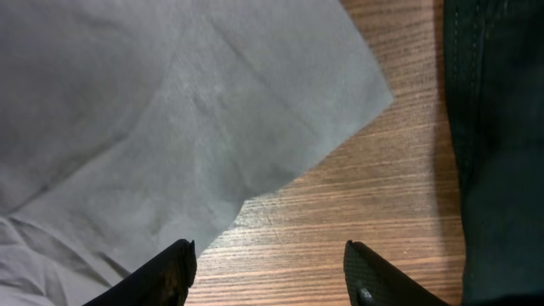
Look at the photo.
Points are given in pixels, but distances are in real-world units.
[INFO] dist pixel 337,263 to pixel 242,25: 0.14m
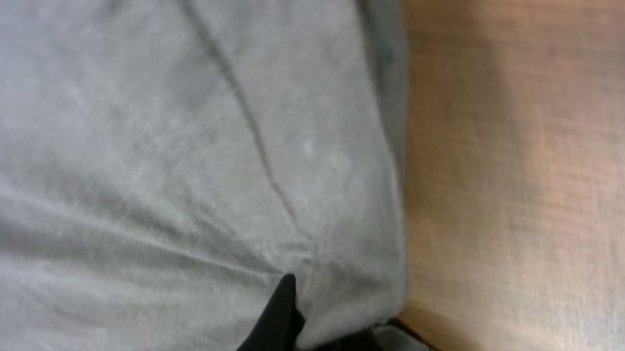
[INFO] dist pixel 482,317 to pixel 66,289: 0.17m
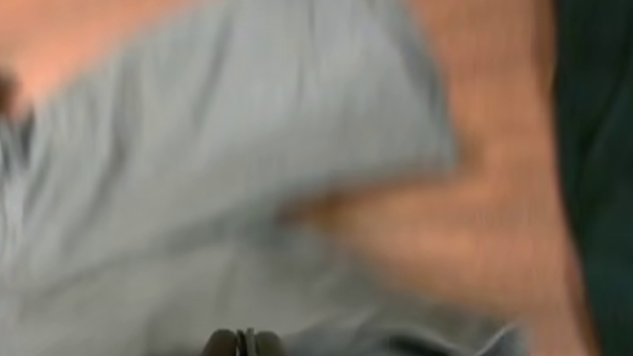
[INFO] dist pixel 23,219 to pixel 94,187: 0.10m
